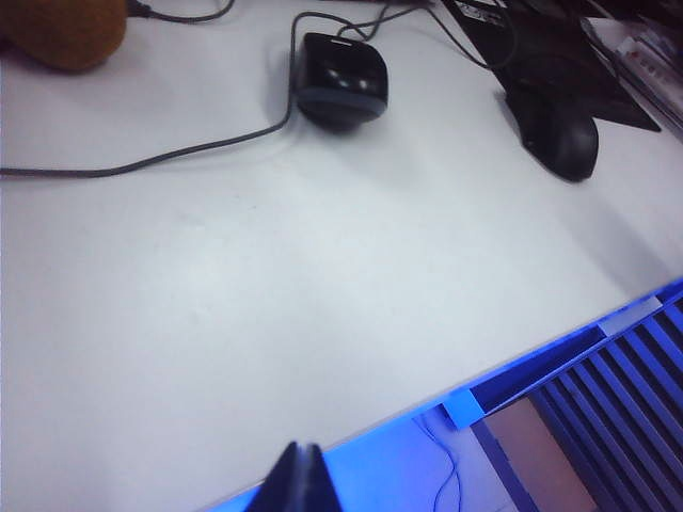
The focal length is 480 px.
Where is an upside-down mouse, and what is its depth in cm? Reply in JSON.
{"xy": [339, 76], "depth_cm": 27.1}
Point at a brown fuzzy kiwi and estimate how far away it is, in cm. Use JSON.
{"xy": [63, 31], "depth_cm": 22.3}
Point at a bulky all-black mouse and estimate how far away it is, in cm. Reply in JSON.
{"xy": [566, 136], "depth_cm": 39.2}
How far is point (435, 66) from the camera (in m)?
0.435
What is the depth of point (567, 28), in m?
0.678
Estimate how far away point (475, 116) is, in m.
0.407
